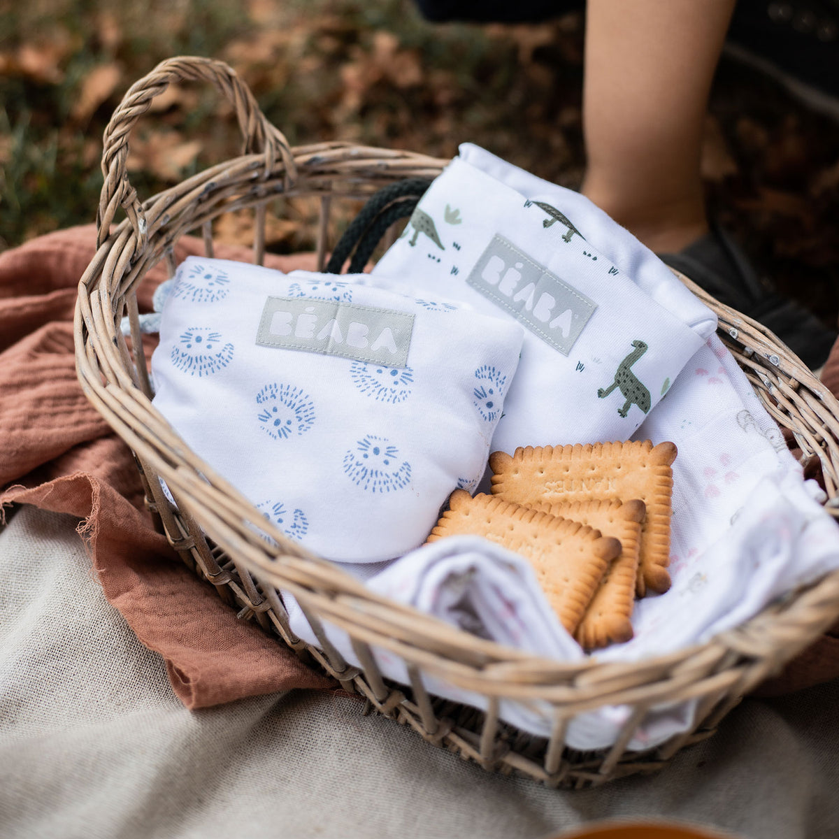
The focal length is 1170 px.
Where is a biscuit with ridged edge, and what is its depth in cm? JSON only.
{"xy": [540, 545], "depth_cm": 44.8}
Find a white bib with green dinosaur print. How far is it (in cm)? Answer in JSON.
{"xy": [551, 297], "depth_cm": 51.2}
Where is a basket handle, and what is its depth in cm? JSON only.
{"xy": [142, 104], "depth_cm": 47.1}
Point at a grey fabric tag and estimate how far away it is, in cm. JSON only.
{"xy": [336, 328], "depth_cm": 48.9}
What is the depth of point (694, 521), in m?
0.483
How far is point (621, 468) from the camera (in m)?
0.480
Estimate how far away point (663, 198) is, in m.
0.664
